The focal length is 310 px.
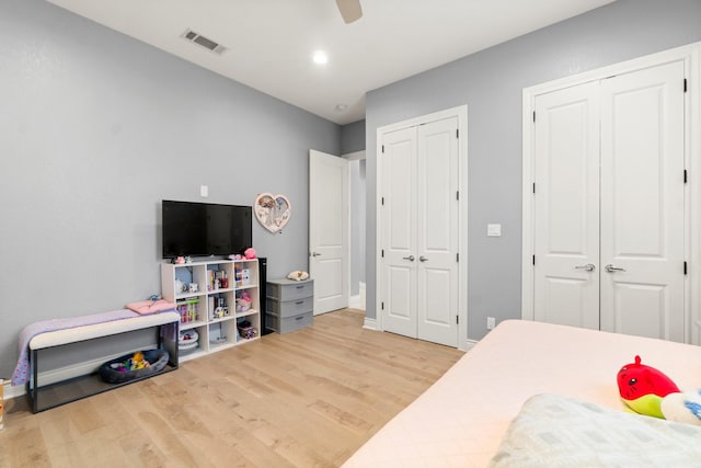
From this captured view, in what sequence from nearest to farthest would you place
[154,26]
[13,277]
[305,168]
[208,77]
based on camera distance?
[13,277]
[154,26]
[208,77]
[305,168]

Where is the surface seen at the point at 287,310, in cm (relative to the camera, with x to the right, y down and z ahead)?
(-75, 92, 373)

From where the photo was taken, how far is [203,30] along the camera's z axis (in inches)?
107

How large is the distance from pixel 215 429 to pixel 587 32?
3915mm

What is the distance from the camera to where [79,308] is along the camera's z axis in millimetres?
2521

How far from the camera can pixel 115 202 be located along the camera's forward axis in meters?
2.71

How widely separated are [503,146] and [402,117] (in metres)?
1.19

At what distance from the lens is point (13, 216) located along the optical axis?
2.24 m

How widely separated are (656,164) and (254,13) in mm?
3245

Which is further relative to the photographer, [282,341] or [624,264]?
[282,341]

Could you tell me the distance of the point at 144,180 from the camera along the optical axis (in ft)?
9.45

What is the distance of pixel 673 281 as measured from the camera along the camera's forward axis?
219cm

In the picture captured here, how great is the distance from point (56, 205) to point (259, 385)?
210cm

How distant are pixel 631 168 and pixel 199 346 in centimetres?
404

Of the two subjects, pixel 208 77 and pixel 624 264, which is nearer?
pixel 624 264

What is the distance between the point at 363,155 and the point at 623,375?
14.0ft

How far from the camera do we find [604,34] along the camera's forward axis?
2.42 m

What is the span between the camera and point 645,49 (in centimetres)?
228

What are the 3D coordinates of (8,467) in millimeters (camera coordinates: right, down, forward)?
(-1728, 1177, 1573)

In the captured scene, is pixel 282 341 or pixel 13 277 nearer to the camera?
pixel 13 277

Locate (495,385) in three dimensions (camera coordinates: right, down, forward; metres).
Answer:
(0.52, 0.54, 1.12)

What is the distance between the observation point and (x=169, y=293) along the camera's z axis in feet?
9.48

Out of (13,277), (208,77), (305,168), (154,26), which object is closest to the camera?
(13,277)
